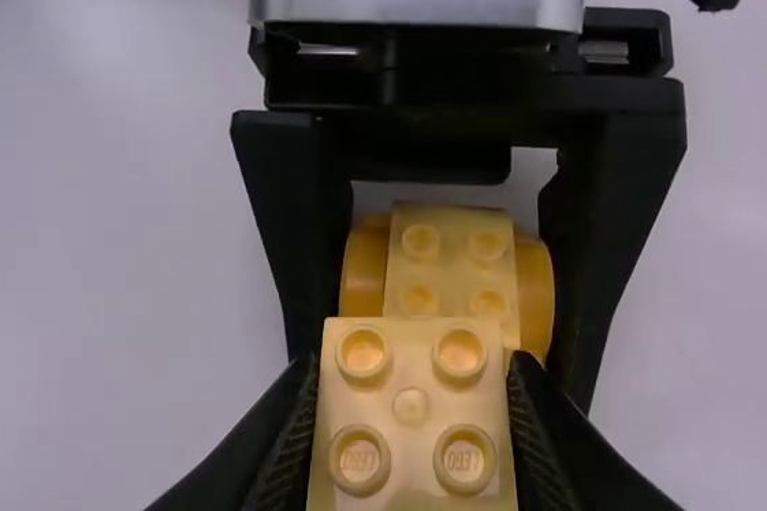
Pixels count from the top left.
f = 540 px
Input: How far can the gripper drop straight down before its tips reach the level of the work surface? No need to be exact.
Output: 6 cm
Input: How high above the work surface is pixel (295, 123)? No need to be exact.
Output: 7 cm
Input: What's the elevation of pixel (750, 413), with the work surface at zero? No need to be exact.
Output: 0 cm
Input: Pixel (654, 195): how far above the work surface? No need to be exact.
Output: 6 cm
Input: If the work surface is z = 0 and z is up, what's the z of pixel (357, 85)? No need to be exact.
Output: 7 cm
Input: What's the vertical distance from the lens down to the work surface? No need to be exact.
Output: 15 cm
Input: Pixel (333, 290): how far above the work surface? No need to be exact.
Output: 3 cm
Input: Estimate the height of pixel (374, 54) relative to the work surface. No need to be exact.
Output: 7 cm
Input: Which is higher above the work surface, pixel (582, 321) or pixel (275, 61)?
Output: pixel (275, 61)
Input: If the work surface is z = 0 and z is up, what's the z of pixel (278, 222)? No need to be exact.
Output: 5 cm
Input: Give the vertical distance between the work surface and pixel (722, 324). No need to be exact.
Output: 0 cm
